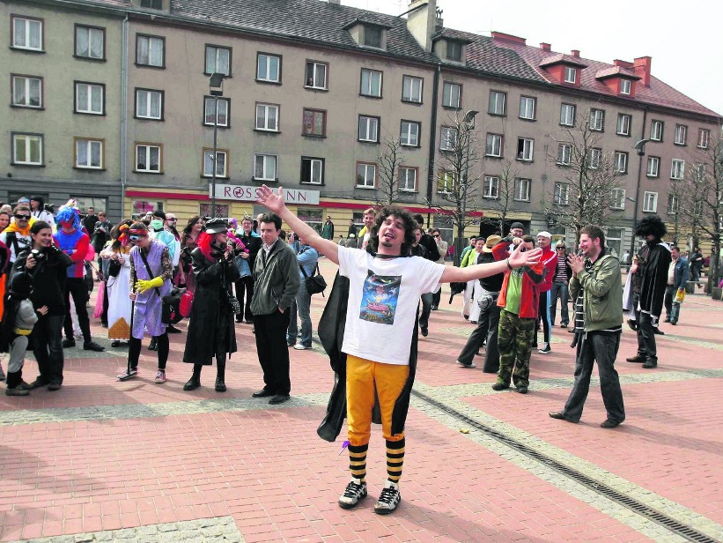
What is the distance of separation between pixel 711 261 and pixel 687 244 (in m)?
25.2

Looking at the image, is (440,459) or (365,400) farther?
(440,459)

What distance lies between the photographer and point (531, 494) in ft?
15.8

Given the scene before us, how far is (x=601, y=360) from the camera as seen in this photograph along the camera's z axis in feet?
21.6

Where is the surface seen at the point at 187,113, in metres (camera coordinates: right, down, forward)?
(-9.25, -8.39, 33.96)

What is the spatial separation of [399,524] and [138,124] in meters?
32.3

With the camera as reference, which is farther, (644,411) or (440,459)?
(644,411)

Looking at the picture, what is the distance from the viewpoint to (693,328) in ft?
49.5

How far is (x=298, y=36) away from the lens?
35.8m

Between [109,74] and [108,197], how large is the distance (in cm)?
615

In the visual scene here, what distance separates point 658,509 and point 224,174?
1289 inches

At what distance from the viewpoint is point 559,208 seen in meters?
43.3

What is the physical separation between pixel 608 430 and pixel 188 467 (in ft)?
13.7

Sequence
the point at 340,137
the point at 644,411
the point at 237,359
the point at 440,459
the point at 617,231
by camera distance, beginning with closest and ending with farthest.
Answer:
the point at 440,459
the point at 644,411
the point at 237,359
the point at 340,137
the point at 617,231

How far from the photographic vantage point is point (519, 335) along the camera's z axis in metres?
7.96

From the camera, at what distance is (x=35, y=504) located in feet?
13.9

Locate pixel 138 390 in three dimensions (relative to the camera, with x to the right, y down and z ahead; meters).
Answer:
(-2.48, 1.33, 7.13)

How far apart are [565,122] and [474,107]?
7811mm

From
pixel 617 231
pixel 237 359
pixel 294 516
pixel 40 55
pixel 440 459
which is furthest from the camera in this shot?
pixel 617 231

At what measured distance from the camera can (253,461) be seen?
520 centimetres

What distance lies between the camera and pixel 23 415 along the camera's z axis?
608 cm

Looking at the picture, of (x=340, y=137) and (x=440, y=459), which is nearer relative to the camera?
(x=440, y=459)

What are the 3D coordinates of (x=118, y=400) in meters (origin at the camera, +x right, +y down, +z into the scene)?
(-2.55, 1.36, 6.72)
